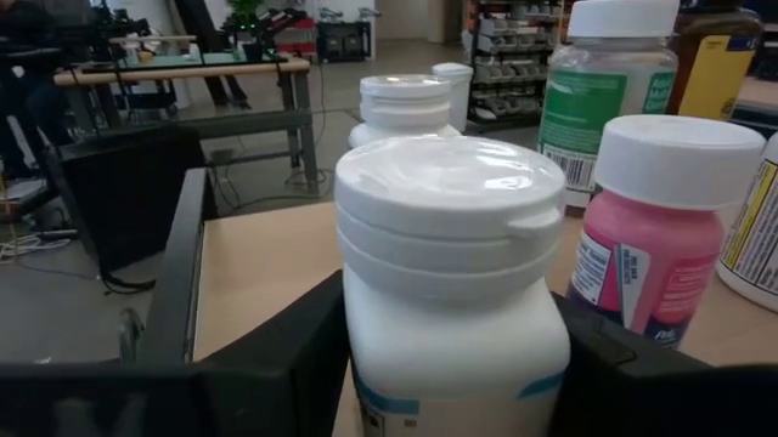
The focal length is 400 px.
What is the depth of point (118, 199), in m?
1.712
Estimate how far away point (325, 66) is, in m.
5.599
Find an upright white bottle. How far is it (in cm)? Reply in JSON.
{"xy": [451, 293], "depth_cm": 6.2}
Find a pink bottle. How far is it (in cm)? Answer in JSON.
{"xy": [650, 238], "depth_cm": 11.1}
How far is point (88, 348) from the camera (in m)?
1.393
